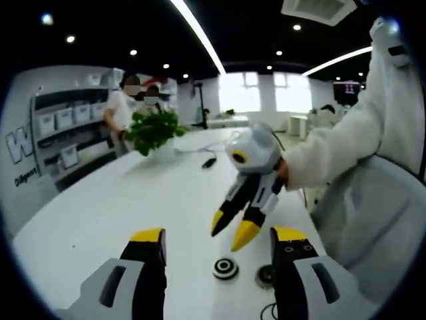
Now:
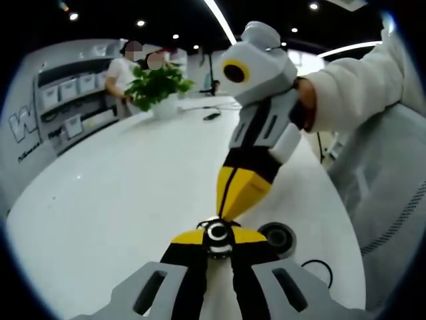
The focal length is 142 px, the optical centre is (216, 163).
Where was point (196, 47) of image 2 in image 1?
[185, 75]
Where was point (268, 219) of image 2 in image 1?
[262, 261]
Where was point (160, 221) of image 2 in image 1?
[186, 269]
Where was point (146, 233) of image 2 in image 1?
[178, 279]
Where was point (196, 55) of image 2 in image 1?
[185, 84]
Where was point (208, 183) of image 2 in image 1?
[216, 238]
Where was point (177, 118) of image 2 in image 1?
[175, 162]
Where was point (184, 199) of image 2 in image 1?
[201, 252]
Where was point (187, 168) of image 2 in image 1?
[197, 224]
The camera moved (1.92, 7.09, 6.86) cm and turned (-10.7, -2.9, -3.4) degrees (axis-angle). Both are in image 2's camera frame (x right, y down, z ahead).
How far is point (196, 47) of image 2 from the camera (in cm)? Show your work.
Same point in image 1: (185, 75)
Lens distortion: too large to triangulate
Estimated depth ≈ 356.6 cm
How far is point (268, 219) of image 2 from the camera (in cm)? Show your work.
Same point in image 1: (262, 261)
Lens distortion: too large to triangulate
Estimated depth ≈ 15.0 cm
